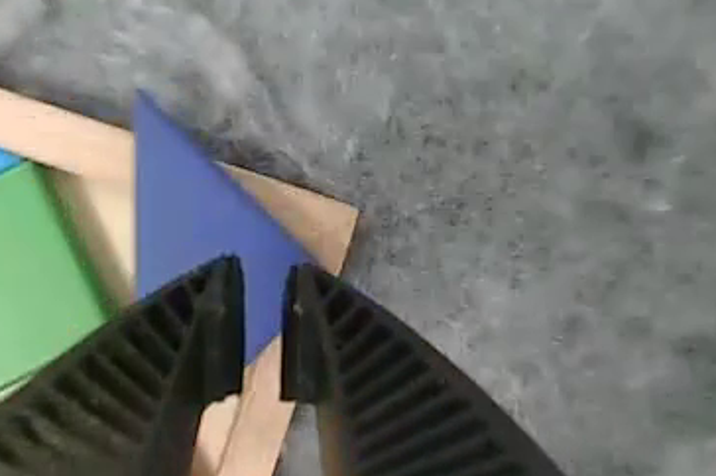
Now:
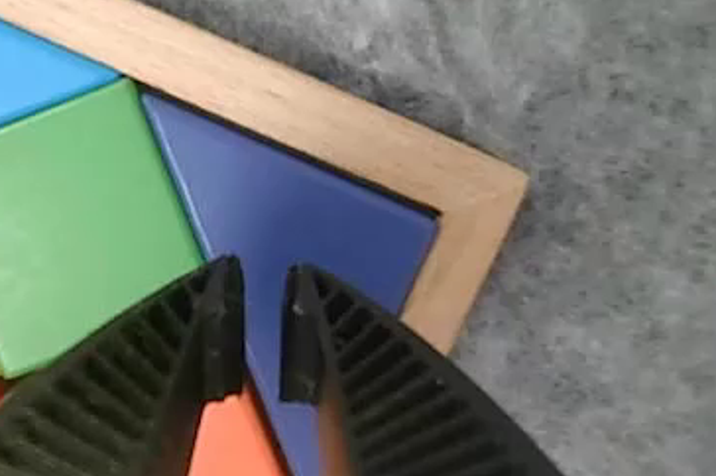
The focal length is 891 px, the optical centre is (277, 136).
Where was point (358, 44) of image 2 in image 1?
[216, 119]
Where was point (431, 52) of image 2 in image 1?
[271, 119]
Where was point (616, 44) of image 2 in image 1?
[423, 100]
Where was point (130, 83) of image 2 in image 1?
[32, 165]
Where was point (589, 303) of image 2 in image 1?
[430, 315]
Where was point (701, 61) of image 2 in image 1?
[493, 109]
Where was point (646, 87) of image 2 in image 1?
[451, 133]
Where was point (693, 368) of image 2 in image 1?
[520, 361]
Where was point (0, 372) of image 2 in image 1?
out of view
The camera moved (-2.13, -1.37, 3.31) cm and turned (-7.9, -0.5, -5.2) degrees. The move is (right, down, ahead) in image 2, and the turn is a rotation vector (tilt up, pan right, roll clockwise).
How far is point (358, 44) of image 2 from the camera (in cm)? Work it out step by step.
Same point in image 1: (216, 119)
Lens distortion: small
Corrected for the turn = (216, 119) rotated by (7.9, 0.5, 5.2) degrees = (231, -10)
Parallax in x = 231 - 358 = -127 px
Pixels from centre = 231 - 277 = -46 px
Depth = (focal length · move right - pixels from centre · move ahead) / parallax = (891 · (-2.13) - (-46) · 3.31) / (-127) = (-1897.83 - (-152.26)) / (-127) = -1745.57 / (-127) = 13.7 cm
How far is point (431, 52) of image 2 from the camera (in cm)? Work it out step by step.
Same point in image 1: (271, 119)
Lens distortion: small
Corrected for the turn = (271, 119) rotated by (7.9, 0.5, 5.2) degrees = (286, -5)
Parallax in x = 286 - 431 = -145 px
Pixels from centre = 286 - 277 = 9 px
Depth = (focal length · move right - pixels from centre · move ahead) / parallax = (891 · (-2.13) - 9 · 3.31) / (-145) = (-1897.83 - 29.79) / (-145) = -1927.62 / (-145) = 13.3 cm
